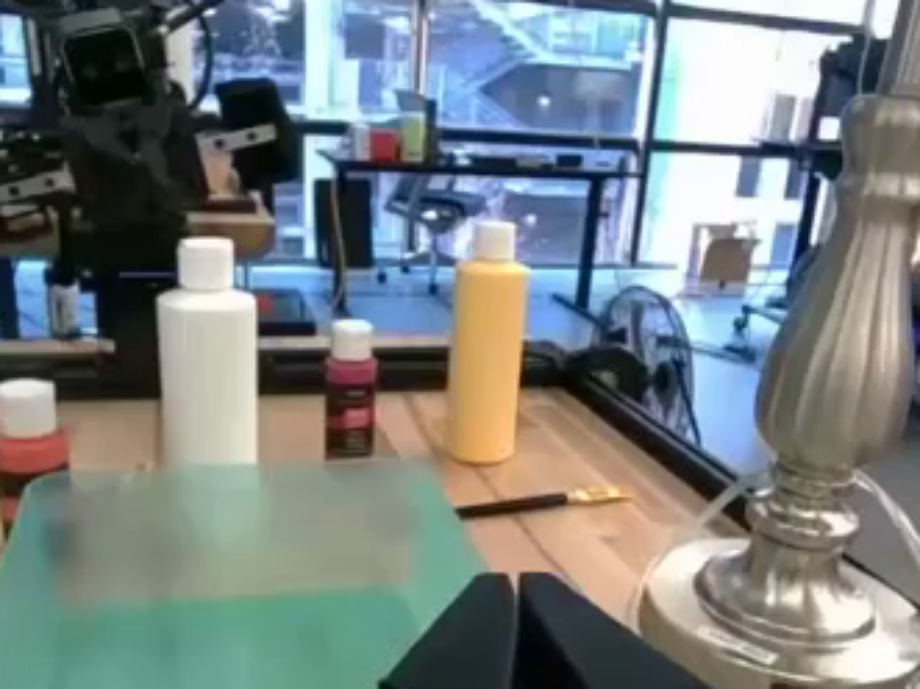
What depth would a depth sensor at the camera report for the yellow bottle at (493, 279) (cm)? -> 59.7 cm.
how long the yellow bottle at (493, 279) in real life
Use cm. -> 16.4 cm.
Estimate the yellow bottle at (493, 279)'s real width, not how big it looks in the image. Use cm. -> 4.8 cm.
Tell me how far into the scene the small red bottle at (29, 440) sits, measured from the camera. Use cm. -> 42.0 cm.
